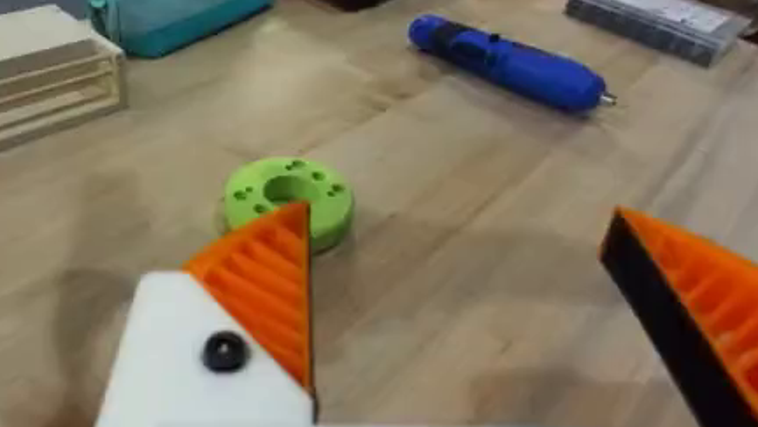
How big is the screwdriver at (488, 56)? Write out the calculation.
True span: about 22.0 cm
Endpoints: (409, 29), (614, 101)
Span in the image = sqrt((614 - 409)^2 + (101 - 29)^2) = 217 px
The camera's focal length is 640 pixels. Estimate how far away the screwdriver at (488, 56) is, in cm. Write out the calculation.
Distance = focal length * true span / span in the image = 640 * 22.0 / 217 = 64.9 cm
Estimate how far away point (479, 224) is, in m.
0.47
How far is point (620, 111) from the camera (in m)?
0.64
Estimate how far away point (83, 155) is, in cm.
47.7
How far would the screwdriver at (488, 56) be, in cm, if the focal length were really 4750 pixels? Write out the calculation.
Distance = focal length * true span / span in the image = 4750 * 22.0 / 217 = 481.6 cm
